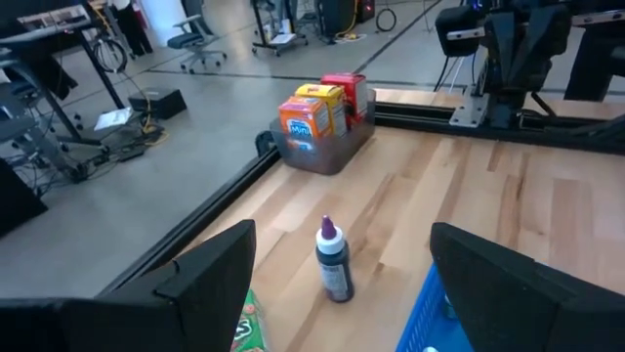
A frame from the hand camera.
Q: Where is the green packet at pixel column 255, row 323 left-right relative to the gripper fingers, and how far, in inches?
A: 2.8 left
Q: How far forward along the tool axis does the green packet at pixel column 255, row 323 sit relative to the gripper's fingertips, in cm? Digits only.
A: 15.1
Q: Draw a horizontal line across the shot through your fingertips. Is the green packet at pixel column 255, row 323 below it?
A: yes
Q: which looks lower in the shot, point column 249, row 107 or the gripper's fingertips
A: the gripper's fingertips
